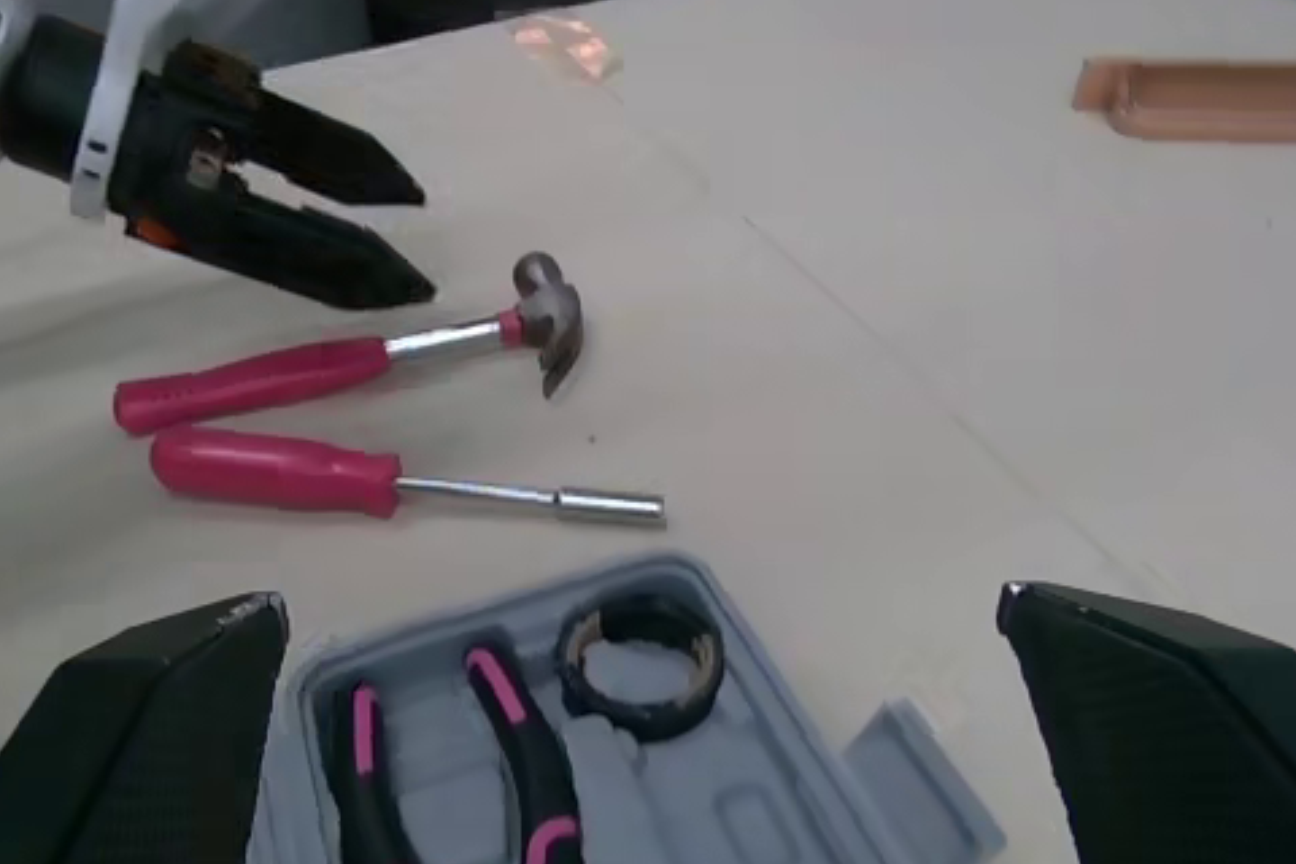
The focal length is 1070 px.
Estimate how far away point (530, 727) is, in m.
0.258
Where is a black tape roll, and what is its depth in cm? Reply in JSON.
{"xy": [630, 619], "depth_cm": 29.0}
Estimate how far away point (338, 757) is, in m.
0.262
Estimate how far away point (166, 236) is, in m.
0.337
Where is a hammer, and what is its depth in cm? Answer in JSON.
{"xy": [546, 322], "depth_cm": 40.2}
